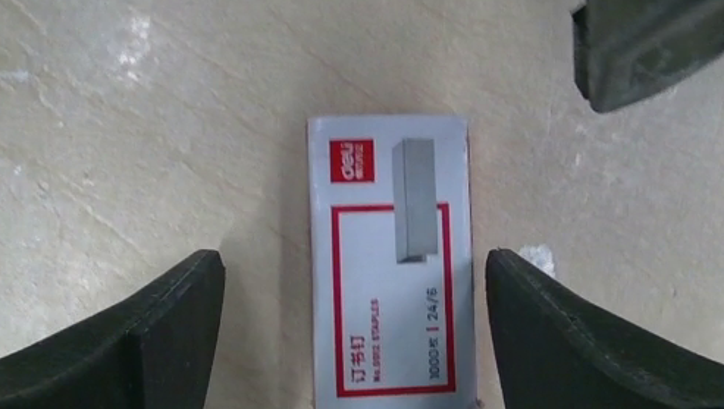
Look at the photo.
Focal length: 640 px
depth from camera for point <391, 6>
Roughly 16.1cm.
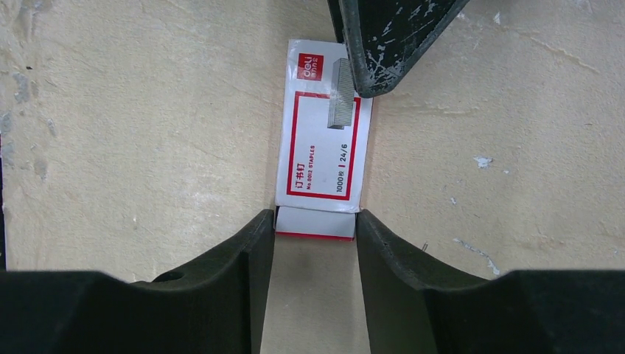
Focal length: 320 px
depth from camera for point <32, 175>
Roughly 15.0cm.
